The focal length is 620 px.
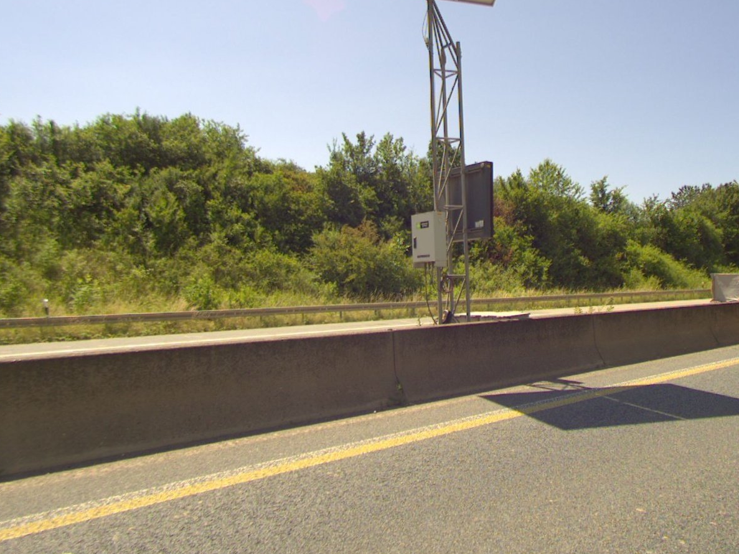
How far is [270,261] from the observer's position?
3202cm

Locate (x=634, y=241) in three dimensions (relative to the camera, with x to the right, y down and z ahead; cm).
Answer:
(2340, -299, 5285)

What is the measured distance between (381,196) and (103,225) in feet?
59.2

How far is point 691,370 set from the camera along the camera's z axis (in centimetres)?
854

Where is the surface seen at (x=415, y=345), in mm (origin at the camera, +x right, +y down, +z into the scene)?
(546, 757, 7178)

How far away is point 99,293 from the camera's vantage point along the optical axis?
80.9 ft

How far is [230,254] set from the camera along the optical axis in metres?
31.6

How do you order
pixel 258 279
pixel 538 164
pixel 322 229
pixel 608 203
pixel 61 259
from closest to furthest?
pixel 61 259
pixel 258 279
pixel 322 229
pixel 538 164
pixel 608 203

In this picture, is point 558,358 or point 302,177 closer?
point 558,358

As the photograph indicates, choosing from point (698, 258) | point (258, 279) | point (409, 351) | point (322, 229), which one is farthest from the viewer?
point (698, 258)

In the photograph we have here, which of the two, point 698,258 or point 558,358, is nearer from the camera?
point 558,358

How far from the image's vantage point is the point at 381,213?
41157 millimetres

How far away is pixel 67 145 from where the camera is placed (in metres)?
33.0

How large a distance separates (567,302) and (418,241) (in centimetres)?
3128

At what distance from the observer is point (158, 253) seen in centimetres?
3025

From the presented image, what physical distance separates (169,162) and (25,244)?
10.5m

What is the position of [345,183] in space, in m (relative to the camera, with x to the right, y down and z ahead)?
(-1.41, -5.54, 37.97)

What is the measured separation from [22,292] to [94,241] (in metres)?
5.03

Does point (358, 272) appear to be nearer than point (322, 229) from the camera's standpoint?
Yes

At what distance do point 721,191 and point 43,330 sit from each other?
75610 mm

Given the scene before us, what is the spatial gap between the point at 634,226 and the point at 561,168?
374 inches

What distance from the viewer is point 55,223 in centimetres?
2944

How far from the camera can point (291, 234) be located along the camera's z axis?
3608 cm
